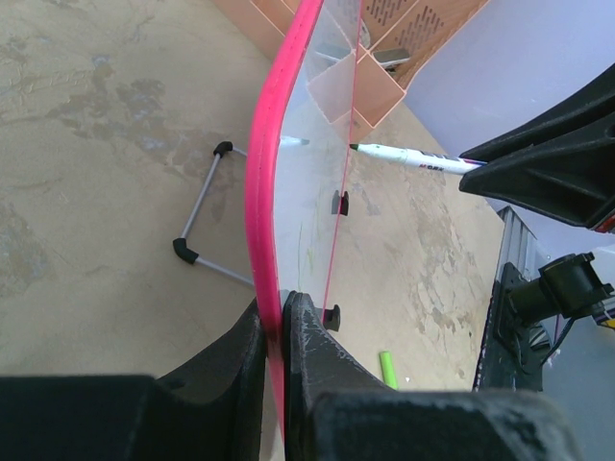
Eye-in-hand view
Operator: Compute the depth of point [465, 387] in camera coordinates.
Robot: Roughly 0.513 metres.
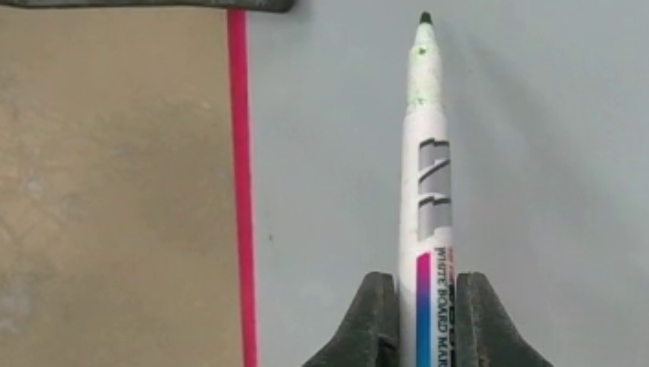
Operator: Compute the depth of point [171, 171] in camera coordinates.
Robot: Roughly 0.431 metres.
